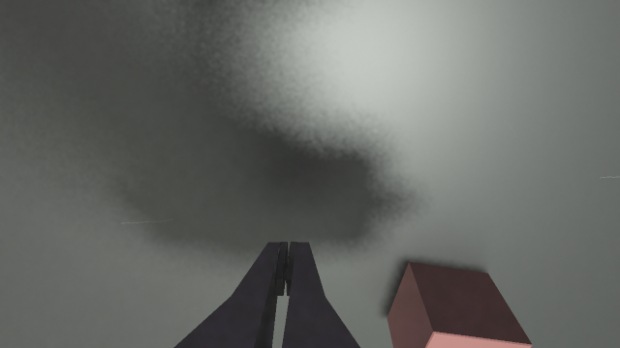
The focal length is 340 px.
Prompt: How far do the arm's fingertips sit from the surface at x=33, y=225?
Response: About 10.6 cm

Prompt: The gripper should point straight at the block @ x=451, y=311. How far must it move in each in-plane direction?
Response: 5.7 cm to the right / 2.2 cm down

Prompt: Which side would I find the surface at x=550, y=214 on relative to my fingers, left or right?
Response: Right

